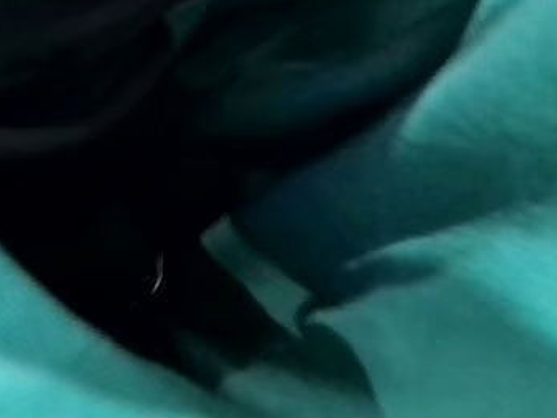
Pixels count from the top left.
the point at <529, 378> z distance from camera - 6cm
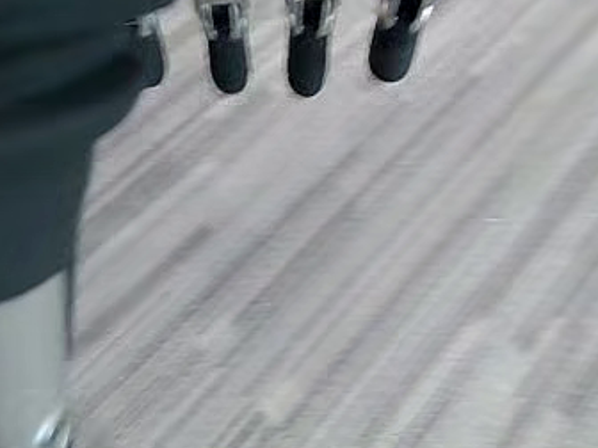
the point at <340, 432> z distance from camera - 62cm
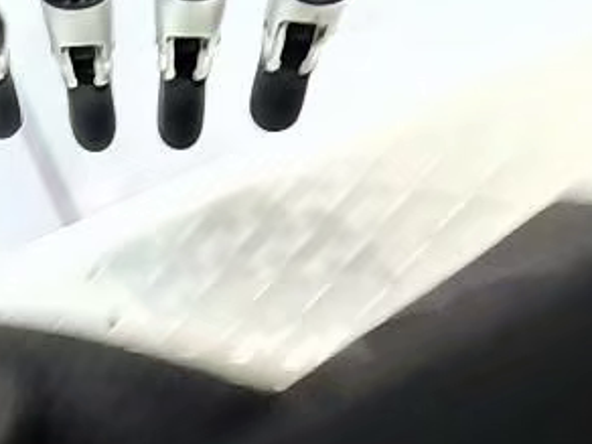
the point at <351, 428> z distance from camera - 10cm
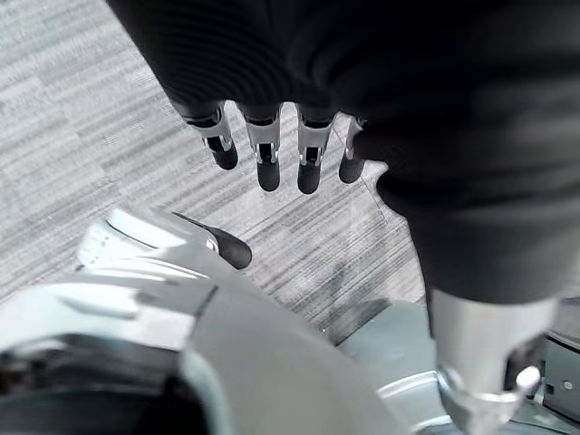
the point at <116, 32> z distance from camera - 49cm
